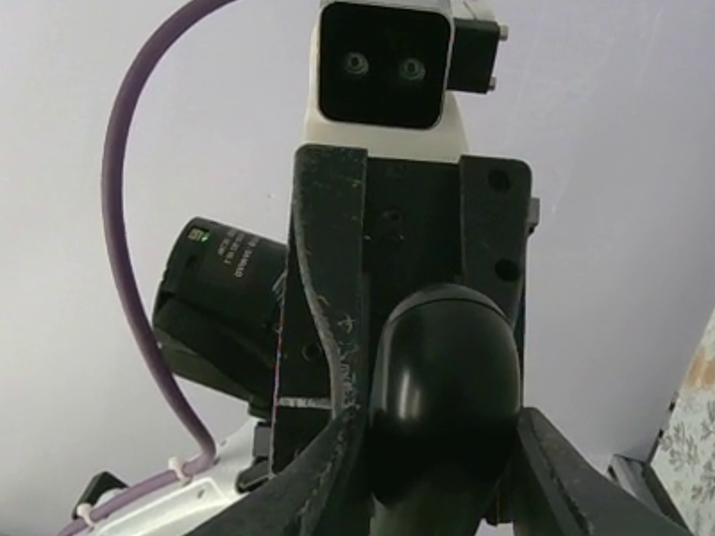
What's the range from the camera to the surface at (279, 0)? A rough figure will do. Spell it out. twenty-eight inches
Along the viewing direction, how far away is the surface at (592, 261)? A rough figure will do. Spell it out. twenty-nine inches
what is distance of the surface at (8, 290) to the camera
A rough figure will do. Spell it out. thirty-one inches
How far from the camera would you say the surface at (342, 90) is? A rough figure will do. Spell it out. ten inches
